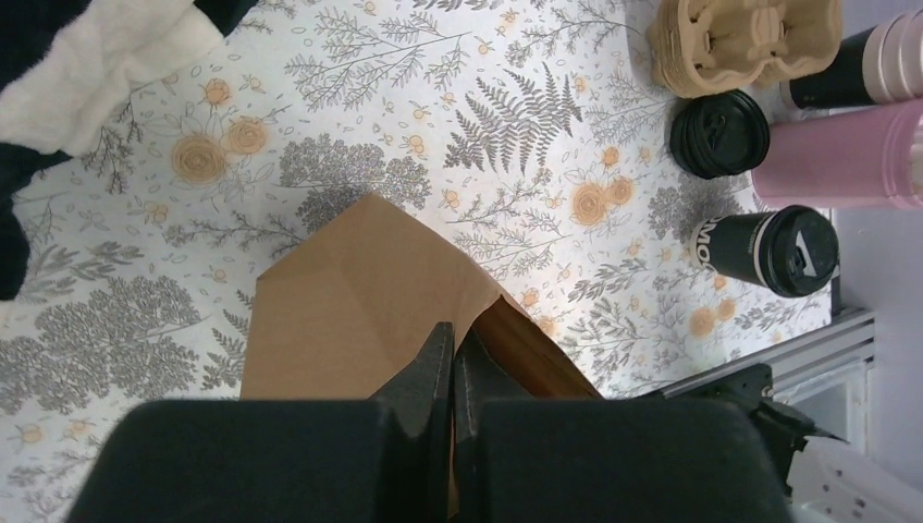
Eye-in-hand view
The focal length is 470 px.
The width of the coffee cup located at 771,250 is 76 mm.
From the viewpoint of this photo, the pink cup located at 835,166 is 482 mm away.
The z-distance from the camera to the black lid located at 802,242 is 443 mm.
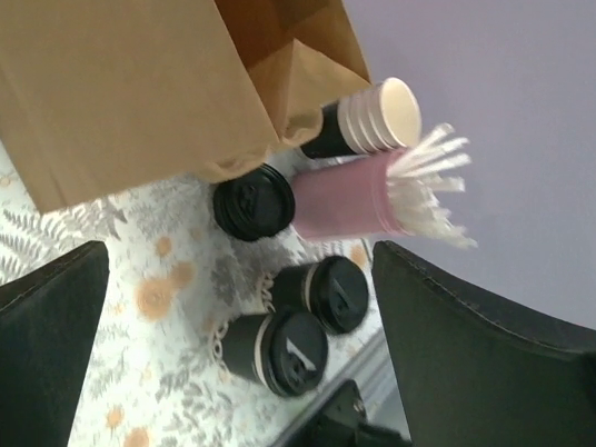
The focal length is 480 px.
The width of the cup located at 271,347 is 75 mm.
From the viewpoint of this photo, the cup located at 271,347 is 456 mm away.
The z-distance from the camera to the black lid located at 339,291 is 527 mm.
